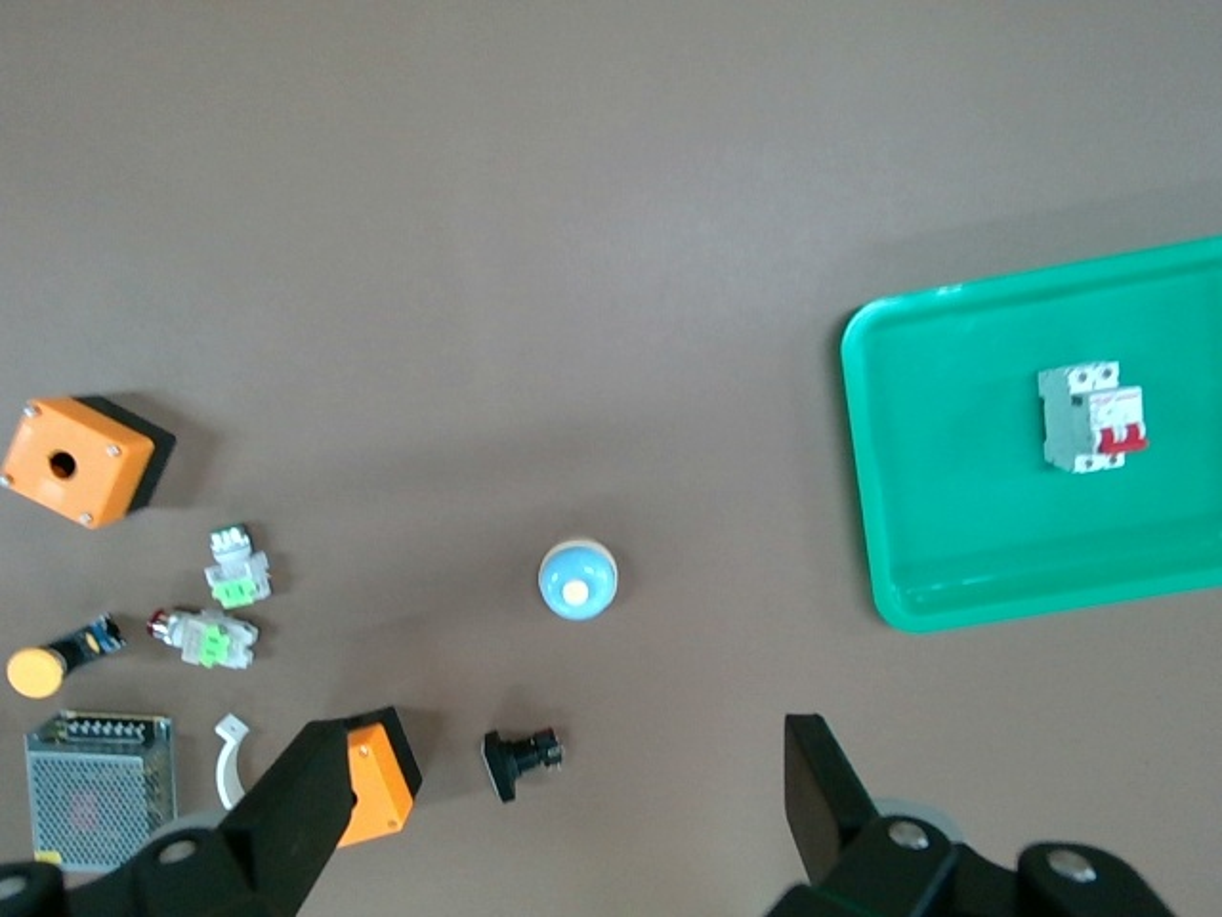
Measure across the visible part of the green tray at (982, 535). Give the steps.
Real size ≈ 26.3 cm
Edges: (1024, 274), (1078, 606)
Size in pixels = sqrt((1078 - 1024)^2 + (606 - 274)^2) = 336 px
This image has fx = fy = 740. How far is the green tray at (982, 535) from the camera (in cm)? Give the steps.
Depth = focal length * real size / size in pixels = 740 * 26.3 / 336 = 57.9 cm
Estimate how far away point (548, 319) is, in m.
0.58
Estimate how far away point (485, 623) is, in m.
0.62
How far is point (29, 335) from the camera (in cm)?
59.1
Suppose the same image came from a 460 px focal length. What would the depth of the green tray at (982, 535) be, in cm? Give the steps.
Depth = focal length * real size / size in pixels = 460 * 26.3 / 336 = 36.0 cm
